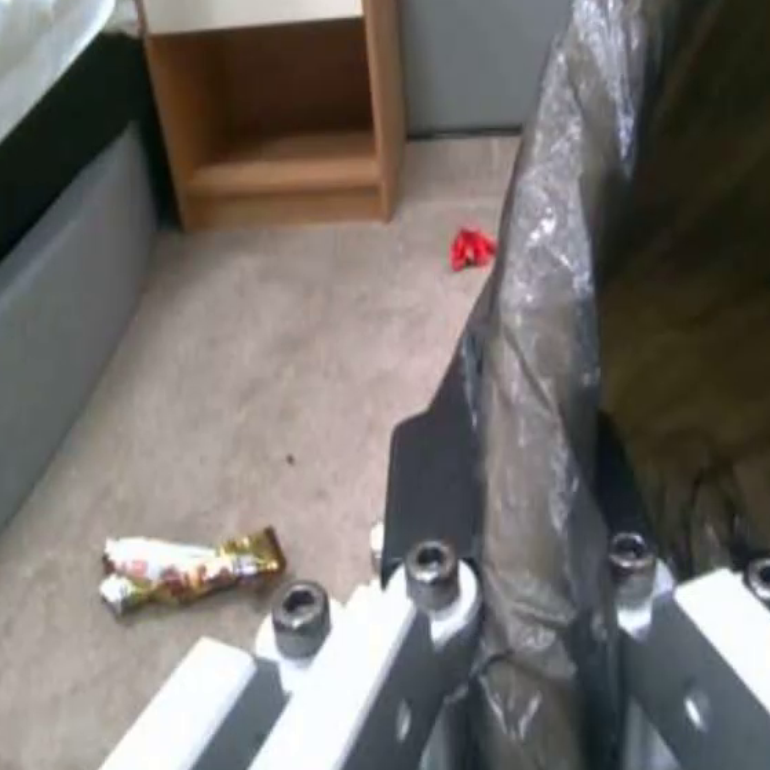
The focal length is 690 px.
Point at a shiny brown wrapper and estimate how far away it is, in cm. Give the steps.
Position in the image: (188, 566)
Opposite edges: (103, 578), (284, 558)
Size in pixels = sqrt((284 - 103)**2 + (578 - 558)**2) = 182 px
Actual size ~ 18.3 cm
Distance from the camera = focal length * actual size / size in pixels = 690 * 18.3 / 182 = 69.4 cm
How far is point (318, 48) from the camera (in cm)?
148.3
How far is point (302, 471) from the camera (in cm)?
84.4
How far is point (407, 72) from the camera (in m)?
1.501
